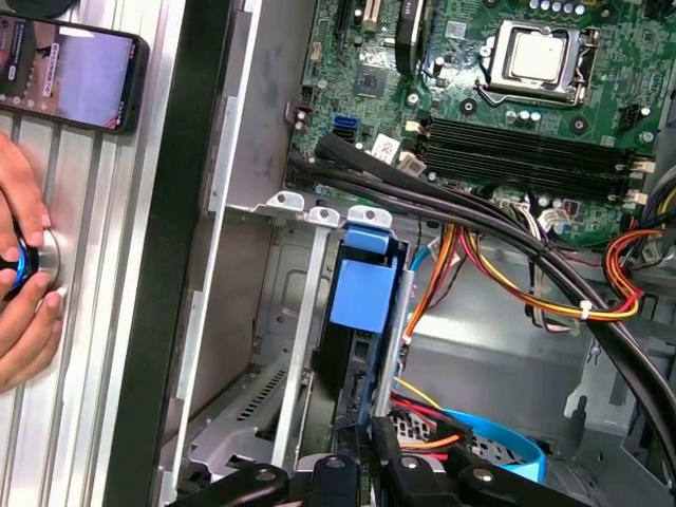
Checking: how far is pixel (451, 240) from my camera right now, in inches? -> roughly 9.7 inches
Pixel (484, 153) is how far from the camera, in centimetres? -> roughly 29.4 centimetres
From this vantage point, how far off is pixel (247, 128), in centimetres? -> roughly 23.8 centimetres
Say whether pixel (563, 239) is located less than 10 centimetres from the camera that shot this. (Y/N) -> N
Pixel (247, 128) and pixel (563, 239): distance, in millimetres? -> roughly 225 millimetres
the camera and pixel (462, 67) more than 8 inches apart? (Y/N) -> Y
